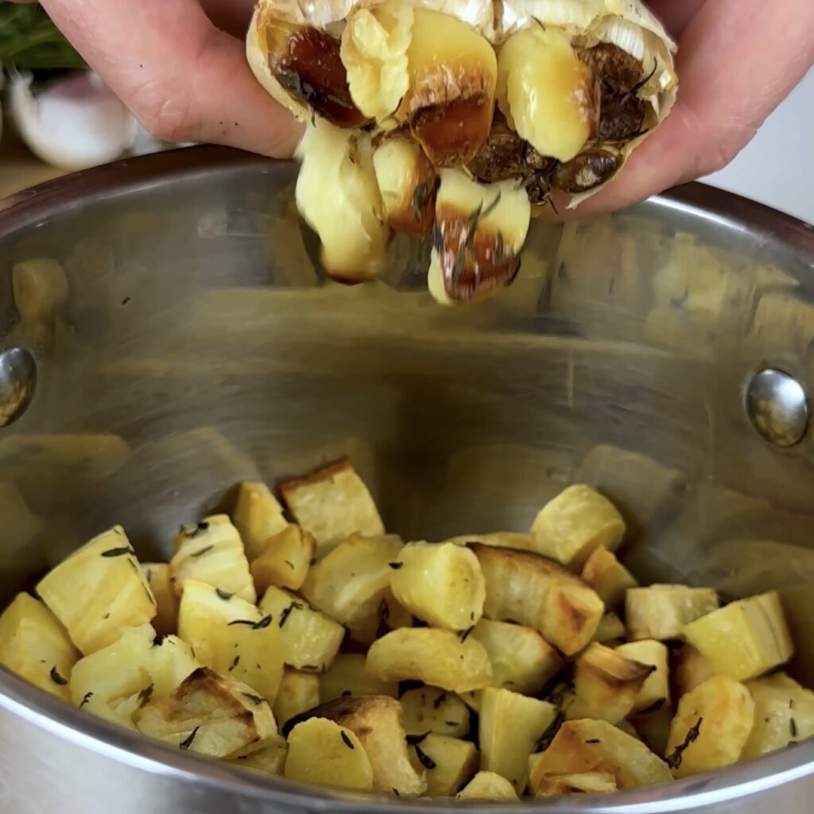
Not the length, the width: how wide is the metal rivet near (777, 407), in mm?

Roughly 15 mm

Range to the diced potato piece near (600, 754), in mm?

Roughly 298 mm

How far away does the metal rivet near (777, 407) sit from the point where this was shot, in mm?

Roughly 333 mm

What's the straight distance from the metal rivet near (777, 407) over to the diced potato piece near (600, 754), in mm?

Roughly 78 mm

